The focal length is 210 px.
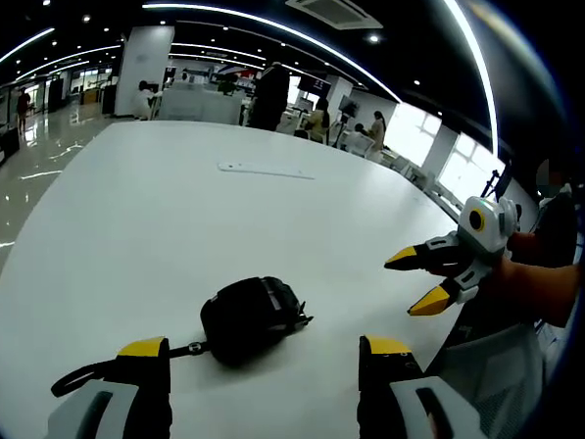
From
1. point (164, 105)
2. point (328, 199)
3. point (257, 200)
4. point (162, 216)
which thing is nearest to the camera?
point (162, 216)

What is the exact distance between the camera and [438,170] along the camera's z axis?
416.7 cm

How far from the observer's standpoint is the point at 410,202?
976 mm

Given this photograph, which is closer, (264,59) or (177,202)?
(177,202)

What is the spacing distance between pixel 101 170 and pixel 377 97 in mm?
7212

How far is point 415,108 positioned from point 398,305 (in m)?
6.458

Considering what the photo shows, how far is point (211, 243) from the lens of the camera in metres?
0.279

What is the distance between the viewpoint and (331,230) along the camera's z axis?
0.425m

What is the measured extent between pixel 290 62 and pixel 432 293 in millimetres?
7556

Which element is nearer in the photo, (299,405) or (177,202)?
(299,405)

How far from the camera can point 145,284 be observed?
0.186m

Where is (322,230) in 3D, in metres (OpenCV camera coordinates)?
(0.060, 0.022, 0.409)

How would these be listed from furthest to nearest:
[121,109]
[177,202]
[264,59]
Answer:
[264,59]
[121,109]
[177,202]

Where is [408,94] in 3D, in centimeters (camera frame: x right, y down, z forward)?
(341.9, -367.7, 453.3)

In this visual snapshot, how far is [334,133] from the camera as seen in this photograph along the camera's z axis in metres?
3.647

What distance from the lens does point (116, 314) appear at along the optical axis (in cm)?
14.1

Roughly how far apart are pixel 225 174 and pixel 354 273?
35.4 centimetres

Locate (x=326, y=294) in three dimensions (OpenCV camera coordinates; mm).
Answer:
(50, 105, 278)

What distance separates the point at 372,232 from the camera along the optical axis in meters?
0.494

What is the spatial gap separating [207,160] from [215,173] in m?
0.087

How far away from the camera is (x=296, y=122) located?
367.2 cm

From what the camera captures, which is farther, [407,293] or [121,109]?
[121,109]

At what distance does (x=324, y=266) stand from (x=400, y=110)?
6658 mm
